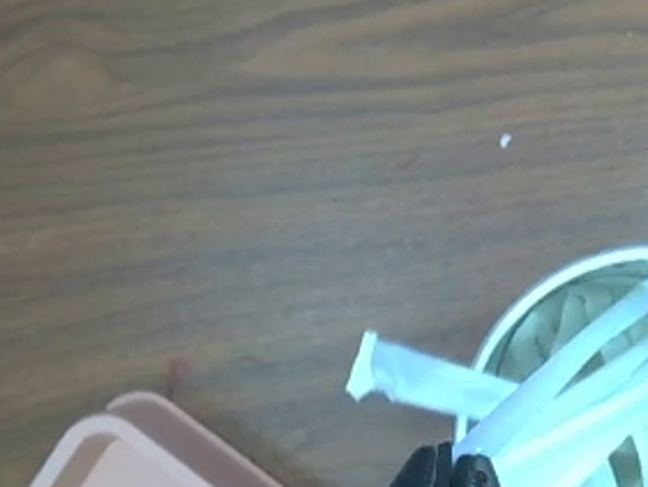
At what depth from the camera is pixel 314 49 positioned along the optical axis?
0.408m

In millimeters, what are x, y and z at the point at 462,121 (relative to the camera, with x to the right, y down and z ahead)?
(60, -53, 389)

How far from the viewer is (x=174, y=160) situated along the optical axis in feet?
1.378

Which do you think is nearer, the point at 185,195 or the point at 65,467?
the point at 65,467

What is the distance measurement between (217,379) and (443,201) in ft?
0.413

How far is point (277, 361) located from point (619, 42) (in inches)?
7.92

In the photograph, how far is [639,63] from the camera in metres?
0.371

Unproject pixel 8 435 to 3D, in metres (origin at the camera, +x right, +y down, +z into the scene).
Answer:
(-0.139, 0.087, 0.430)

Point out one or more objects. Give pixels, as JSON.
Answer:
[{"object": "stirrers", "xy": [605, 414]}]

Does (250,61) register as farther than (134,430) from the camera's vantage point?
Yes

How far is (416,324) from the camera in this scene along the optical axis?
0.387m

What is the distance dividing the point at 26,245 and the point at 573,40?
258mm

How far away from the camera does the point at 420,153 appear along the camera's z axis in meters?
0.392

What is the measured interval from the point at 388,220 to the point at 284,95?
0.235 ft

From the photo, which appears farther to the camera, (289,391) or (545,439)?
(289,391)

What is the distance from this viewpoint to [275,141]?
0.409 m

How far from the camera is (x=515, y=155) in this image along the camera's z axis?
0.382 m

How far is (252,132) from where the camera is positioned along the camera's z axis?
1.352 feet
